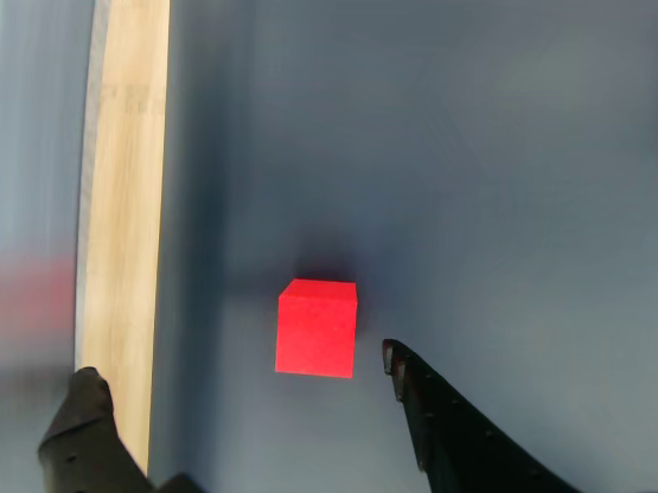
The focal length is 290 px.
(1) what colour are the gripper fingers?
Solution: black
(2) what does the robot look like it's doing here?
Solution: lining up to grasp a block
(3) distance from camera to the point at (x=211, y=18) (centimetres)? Leave out the unit.
Solution: 14.4
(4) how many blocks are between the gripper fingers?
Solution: There is one block between the fingers.
